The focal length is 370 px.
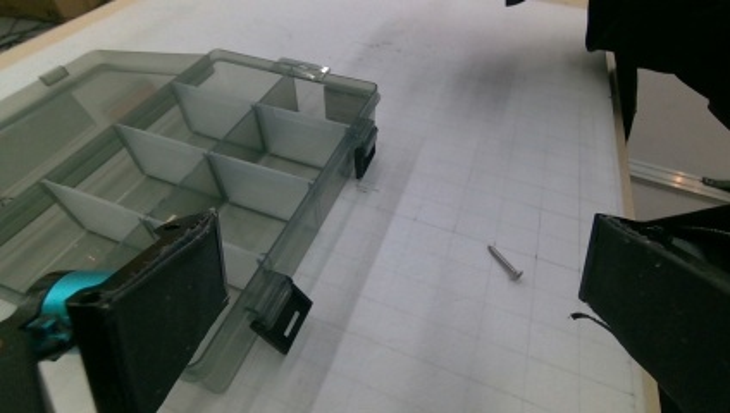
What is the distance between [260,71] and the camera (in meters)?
0.261

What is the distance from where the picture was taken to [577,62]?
0.362 metres

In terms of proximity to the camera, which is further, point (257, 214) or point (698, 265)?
point (257, 214)

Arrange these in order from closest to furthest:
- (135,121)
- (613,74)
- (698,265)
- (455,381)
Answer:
1. (698,265)
2. (455,381)
3. (135,121)
4. (613,74)

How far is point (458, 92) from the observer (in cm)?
32.0

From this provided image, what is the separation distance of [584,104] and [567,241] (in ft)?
0.521

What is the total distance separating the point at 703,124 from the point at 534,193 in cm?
115.9

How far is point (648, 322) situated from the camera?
7.2 centimetres

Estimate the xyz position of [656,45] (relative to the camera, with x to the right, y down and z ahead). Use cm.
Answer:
(26.5, -14.5, 33.4)

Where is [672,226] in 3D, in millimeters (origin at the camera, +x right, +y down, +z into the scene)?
(299, 20, 357)

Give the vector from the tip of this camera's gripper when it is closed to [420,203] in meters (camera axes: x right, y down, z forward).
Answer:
(0.025, -0.008, 0.120)

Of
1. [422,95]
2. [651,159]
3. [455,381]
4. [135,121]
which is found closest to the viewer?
[455,381]

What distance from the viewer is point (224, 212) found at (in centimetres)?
22.1

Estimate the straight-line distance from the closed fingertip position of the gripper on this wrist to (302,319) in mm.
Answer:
85

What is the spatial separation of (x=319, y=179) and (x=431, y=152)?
0.107 metres

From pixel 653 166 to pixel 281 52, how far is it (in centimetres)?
125.0

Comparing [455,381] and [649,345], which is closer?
[649,345]

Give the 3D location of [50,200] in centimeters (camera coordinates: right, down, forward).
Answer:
(-16.1, -0.3, 19.0)

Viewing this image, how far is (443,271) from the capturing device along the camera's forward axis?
20.1 cm

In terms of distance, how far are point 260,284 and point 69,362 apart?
9.8cm

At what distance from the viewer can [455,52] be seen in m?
0.369

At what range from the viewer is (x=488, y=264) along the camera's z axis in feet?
0.671

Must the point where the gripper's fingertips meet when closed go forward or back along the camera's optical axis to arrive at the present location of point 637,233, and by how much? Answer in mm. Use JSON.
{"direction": "back", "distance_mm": 35}

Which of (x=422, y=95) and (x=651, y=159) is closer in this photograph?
(x=422, y=95)

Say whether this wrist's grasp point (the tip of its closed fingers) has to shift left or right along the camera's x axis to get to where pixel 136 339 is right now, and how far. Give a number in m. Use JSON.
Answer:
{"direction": "left", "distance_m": 0.046}

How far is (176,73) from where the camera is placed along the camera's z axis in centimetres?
32.2
